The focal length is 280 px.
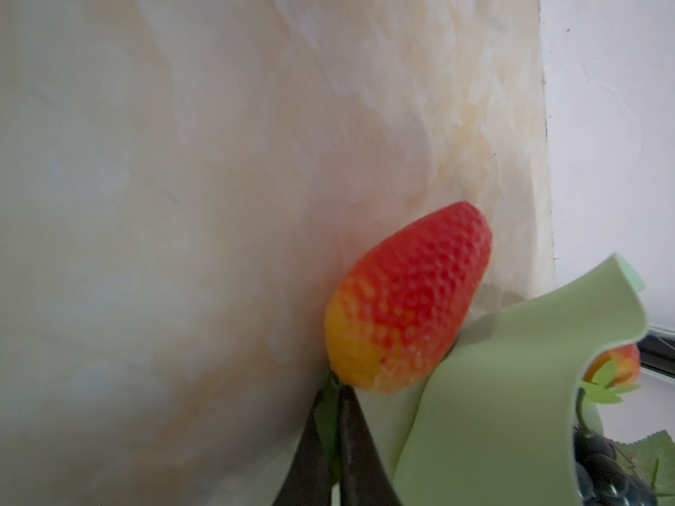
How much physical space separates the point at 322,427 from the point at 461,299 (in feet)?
0.171

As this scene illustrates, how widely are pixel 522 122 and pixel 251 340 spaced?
20.6cm

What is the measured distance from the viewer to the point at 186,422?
0.067 metres

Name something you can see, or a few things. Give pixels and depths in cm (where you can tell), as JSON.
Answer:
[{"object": "fruit bowl", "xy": [510, 376], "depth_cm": 9.9}, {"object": "tabletop", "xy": [160, 219], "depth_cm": 5.5}, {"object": "strawberry", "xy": [409, 302]}]

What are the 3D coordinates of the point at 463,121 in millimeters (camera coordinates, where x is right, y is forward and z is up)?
(57, 128, 57)

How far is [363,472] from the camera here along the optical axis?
6.3 centimetres

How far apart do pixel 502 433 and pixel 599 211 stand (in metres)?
0.347

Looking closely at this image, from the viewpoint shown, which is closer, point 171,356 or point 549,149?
point 171,356

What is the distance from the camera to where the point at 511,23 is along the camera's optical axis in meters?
0.144

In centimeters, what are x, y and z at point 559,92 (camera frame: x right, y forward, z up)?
(19.0, 24.0, 12.9)

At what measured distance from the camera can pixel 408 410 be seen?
0.459 ft

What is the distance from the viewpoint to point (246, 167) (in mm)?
64

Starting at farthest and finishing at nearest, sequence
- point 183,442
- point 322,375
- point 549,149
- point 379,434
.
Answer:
point 549,149
point 379,434
point 322,375
point 183,442

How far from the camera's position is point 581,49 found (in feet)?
0.693

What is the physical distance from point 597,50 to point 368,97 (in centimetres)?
24.2

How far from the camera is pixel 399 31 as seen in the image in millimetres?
89

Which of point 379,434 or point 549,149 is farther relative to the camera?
point 549,149

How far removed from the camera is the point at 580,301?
0.372 ft
